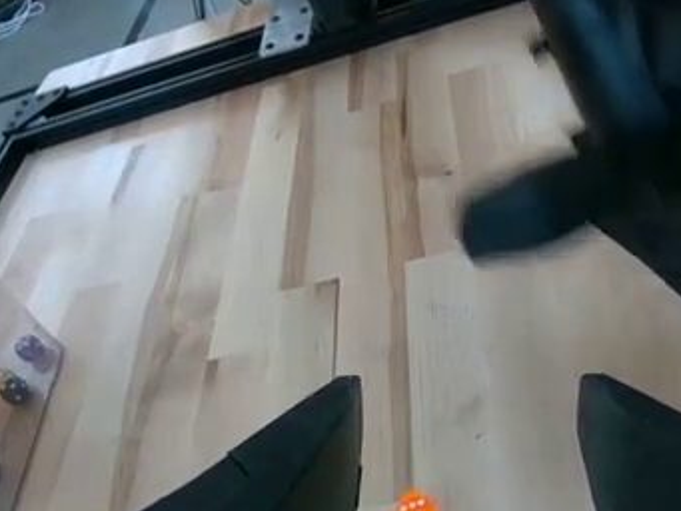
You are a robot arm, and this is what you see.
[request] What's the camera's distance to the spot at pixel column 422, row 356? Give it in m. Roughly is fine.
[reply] 0.35 m
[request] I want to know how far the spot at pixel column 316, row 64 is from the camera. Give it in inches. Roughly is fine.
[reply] 25 in
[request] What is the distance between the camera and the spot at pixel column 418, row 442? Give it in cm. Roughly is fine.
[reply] 32 cm
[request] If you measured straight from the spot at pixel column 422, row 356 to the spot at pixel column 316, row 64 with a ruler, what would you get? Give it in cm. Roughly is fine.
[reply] 37 cm
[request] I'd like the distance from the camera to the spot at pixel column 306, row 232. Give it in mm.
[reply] 464 mm
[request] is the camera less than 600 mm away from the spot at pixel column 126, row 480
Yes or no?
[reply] yes
